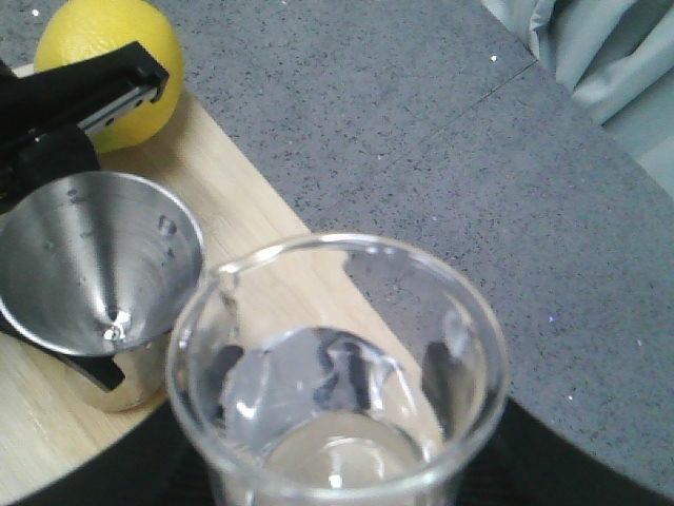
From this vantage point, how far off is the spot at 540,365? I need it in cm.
About 33.9 cm.
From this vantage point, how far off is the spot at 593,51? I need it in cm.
About 44.4 cm.
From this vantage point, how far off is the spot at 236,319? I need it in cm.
About 9.5 cm.
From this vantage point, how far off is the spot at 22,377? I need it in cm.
About 21.7 cm.
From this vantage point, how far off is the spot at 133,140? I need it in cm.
About 25.5 cm.
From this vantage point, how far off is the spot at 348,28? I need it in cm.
About 41.3 cm.
